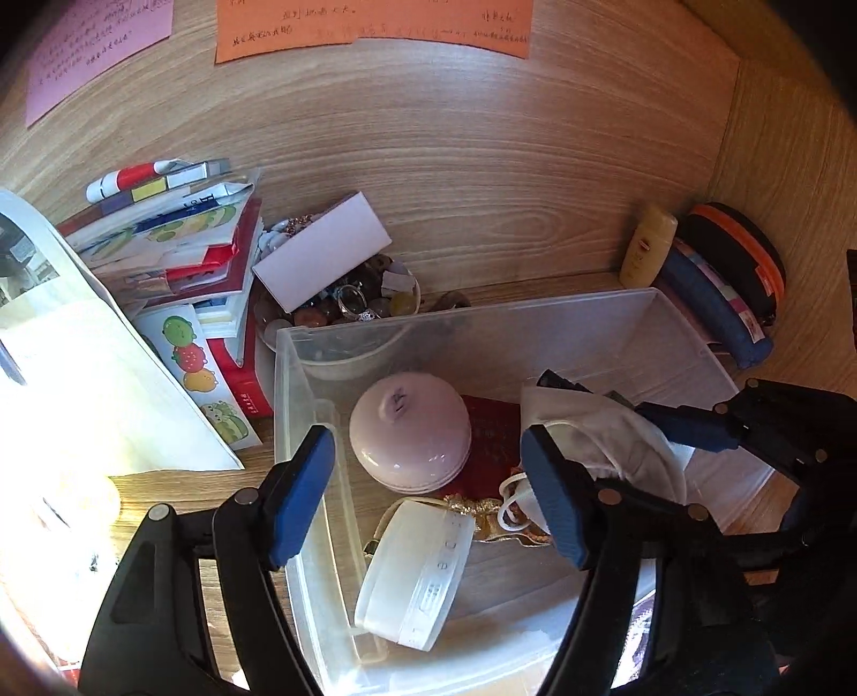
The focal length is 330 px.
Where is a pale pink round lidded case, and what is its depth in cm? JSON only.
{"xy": [409, 434], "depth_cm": 15.2}
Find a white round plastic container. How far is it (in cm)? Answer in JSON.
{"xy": [415, 567], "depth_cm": 9.1}
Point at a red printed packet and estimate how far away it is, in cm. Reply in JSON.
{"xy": [490, 444], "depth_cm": 18.1}
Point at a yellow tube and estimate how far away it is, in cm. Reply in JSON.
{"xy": [646, 247], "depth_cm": 27.9}
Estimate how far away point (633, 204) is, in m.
0.284
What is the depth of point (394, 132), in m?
0.186
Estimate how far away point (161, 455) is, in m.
0.147
